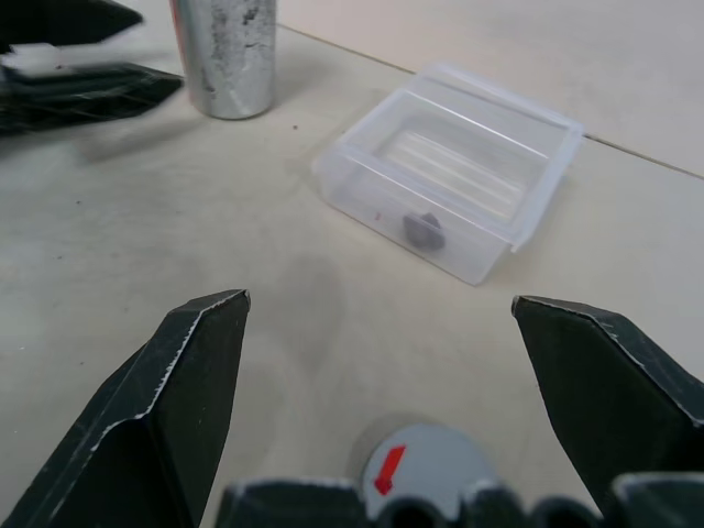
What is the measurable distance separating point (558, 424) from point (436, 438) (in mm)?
75

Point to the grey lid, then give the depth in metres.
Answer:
[424,468], 0.146 metres

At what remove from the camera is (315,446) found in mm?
155

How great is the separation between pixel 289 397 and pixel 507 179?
0.574ft

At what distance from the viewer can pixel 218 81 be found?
0.25 m

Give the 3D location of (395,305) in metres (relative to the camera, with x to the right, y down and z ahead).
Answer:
(0.022, 0.019, 0.198)

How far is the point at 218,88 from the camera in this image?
25.2 centimetres

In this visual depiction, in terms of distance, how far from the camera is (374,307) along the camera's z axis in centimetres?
19.6

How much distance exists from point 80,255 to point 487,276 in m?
0.19

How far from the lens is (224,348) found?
0.09 m

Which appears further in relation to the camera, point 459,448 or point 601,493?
point 459,448

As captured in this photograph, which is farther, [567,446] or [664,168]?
[664,168]

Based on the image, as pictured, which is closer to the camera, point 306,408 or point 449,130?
point 306,408

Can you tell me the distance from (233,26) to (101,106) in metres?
0.09

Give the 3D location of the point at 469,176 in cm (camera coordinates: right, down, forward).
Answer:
(7.1, -5.0, 24.9)

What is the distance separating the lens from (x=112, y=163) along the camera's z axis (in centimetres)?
23.4

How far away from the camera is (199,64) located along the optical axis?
24.2cm

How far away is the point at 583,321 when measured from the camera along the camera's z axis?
0.08 meters
